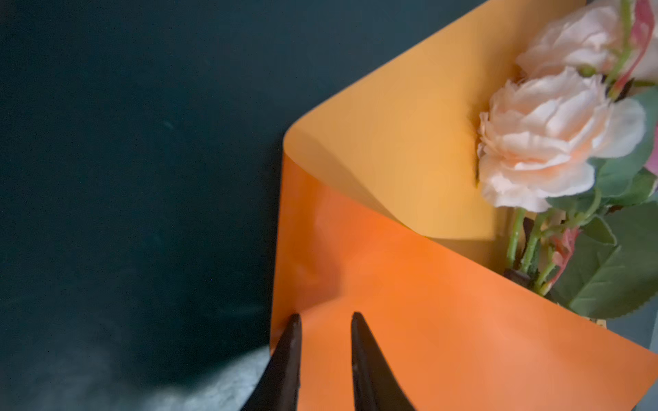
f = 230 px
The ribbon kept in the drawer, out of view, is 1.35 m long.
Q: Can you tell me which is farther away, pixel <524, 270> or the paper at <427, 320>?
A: Pixel <524, 270>.
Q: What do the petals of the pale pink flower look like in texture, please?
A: Ruffled and layered.
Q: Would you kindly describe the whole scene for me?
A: An orange envelope-like item lies on a dark surface, with pale pink flowers and green leaves at the right. Two dark gripper fingers reach in from the bottom edge of the photo.
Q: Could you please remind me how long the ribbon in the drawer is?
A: 1.35 m
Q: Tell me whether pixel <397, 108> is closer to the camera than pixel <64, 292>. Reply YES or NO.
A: NO.
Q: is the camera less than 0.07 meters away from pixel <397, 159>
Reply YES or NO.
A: NO.
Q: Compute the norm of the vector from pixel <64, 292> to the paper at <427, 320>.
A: 0.142 meters.
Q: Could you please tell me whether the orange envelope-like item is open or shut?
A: It is open.
